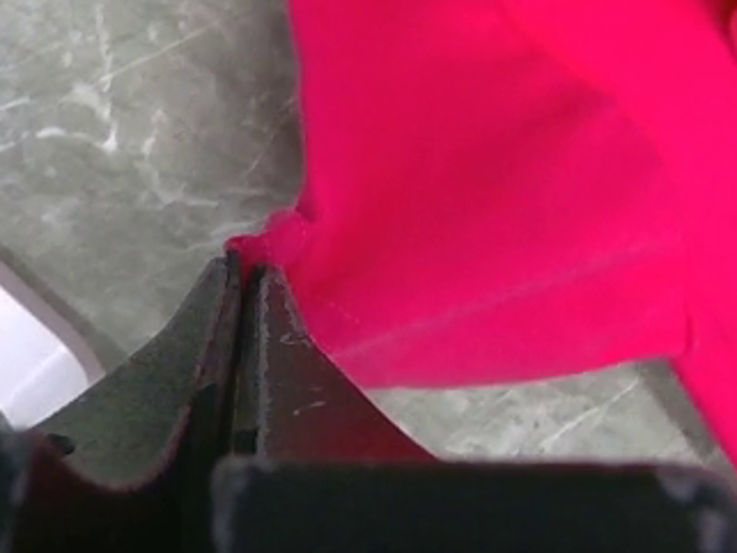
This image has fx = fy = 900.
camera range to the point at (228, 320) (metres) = 0.115
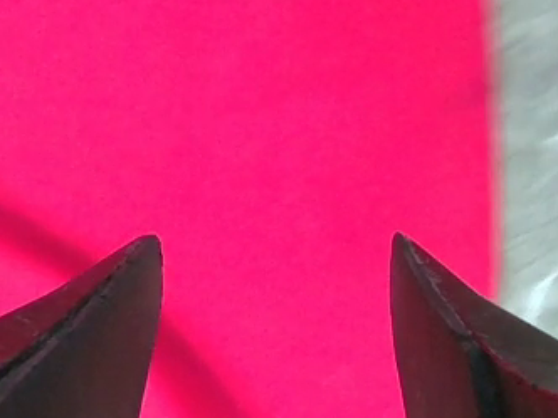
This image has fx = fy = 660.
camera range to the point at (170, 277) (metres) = 0.269
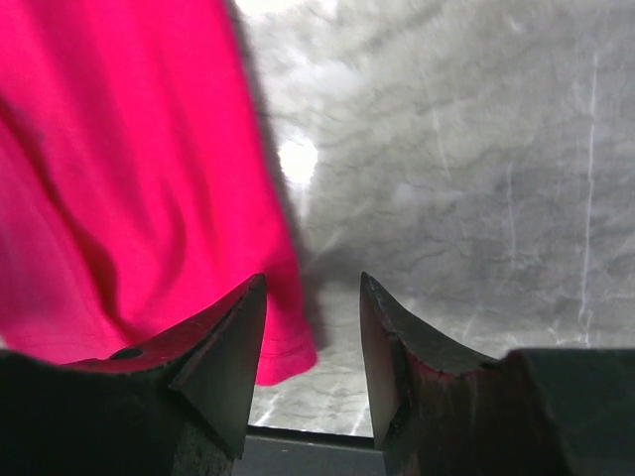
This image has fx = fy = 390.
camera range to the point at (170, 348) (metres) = 0.079
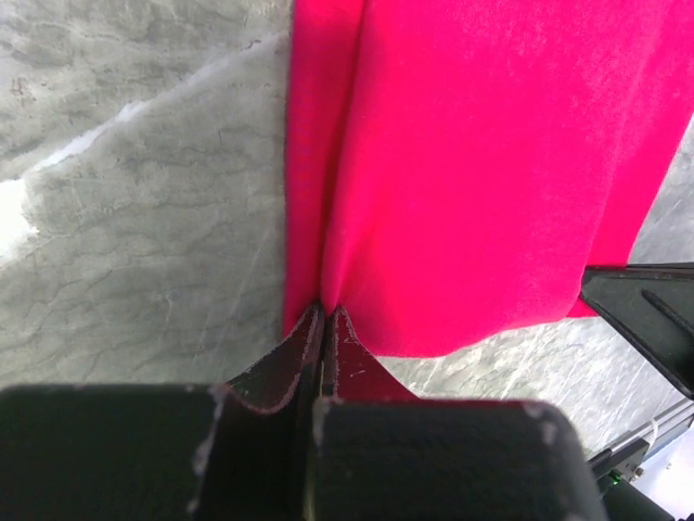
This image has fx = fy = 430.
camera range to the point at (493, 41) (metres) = 0.139
